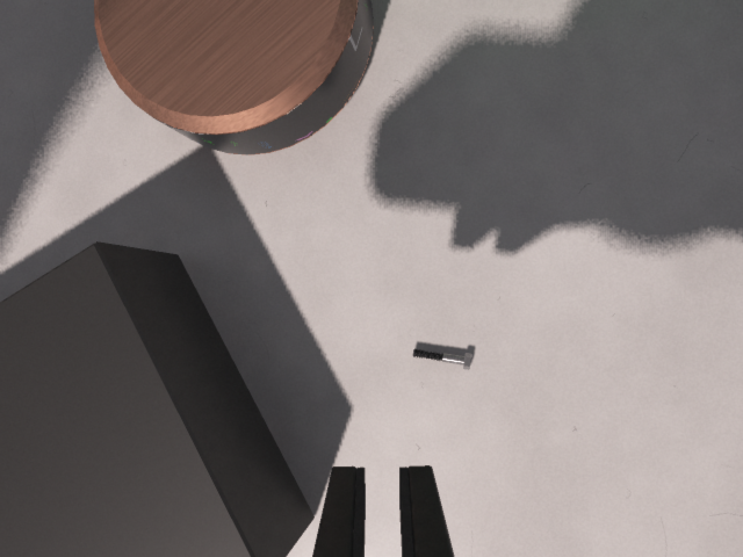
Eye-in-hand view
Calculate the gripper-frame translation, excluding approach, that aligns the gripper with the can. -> 42 millimetres left and 79 millimetres up, then it's aligned.
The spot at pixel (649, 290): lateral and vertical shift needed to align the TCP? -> Move 84 millimetres right and 13 millimetres up.
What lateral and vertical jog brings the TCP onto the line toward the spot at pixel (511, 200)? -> Correction is 43 millimetres right and 37 millimetres up.
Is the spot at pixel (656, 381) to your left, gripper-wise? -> No.
